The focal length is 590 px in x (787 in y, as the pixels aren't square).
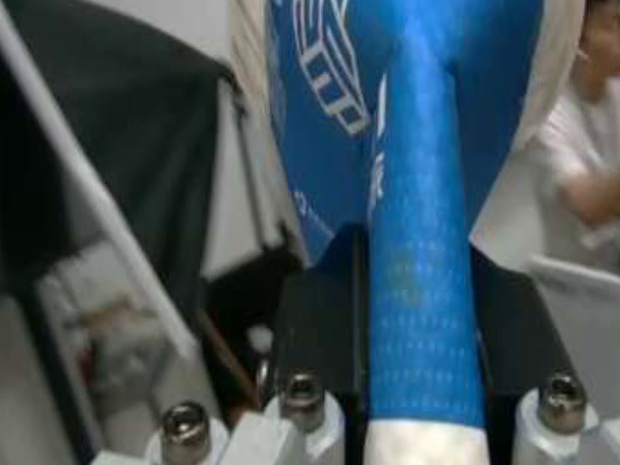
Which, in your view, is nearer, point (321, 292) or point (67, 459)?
point (321, 292)

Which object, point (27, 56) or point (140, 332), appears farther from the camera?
point (140, 332)

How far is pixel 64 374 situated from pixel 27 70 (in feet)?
1.609

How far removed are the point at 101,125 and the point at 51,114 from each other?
90mm

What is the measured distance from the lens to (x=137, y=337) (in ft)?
6.538

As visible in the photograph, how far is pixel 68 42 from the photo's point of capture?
3.838 ft

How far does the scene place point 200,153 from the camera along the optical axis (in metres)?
1.268

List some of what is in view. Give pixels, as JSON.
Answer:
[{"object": "cup", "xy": [409, 46]}]

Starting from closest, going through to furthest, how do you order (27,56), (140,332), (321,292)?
1. (321,292)
2. (27,56)
3. (140,332)

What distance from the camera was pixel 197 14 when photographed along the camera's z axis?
240.9cm

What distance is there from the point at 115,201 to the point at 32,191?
6.03 inches

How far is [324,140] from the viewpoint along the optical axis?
0.137 meters

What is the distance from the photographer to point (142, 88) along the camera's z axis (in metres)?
1.226

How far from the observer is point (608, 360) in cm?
30.6

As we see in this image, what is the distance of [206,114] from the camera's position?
4.214 ft

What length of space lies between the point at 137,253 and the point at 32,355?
302 mm

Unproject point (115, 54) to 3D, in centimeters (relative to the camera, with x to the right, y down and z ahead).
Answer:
(-38.5, -26.6, 121.1)

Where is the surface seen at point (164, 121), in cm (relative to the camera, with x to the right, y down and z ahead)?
(-29.6, -17.0, 123.8)
